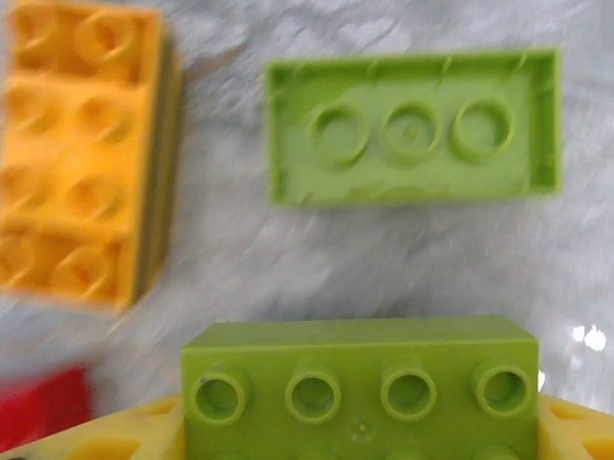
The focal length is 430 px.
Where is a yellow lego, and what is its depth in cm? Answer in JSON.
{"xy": [93, 83], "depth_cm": 8.8}
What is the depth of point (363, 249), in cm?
10.8
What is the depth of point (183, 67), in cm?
10.7
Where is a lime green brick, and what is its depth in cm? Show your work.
Pixel: (397, 412)
Edge pixels: (187, 419), (537, 409)
Size in the image = sqrt((537 - 187)**2 + (419 - 409)**2) = 350 px
True size ~ 6.1 cm
Distance from the camera = focal length * true size / size in the image = 430 * 6.1 / 350 = 7.5 cm
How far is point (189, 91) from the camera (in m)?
0.107
